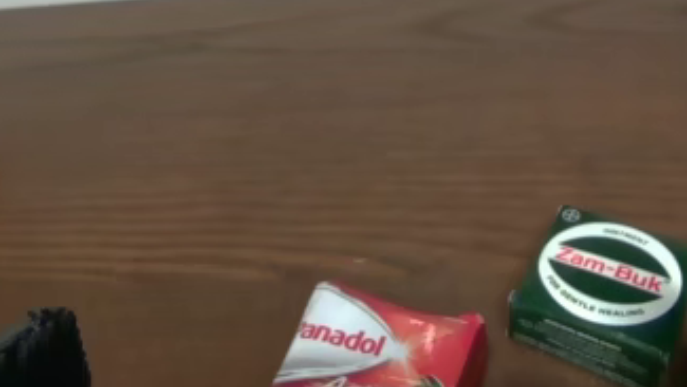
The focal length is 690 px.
Estimate the green Zam-Buk box near (601, 299)'s real width, not how big it looks in the image. Use mm. Roughly is fine. Digits only.
=> 60
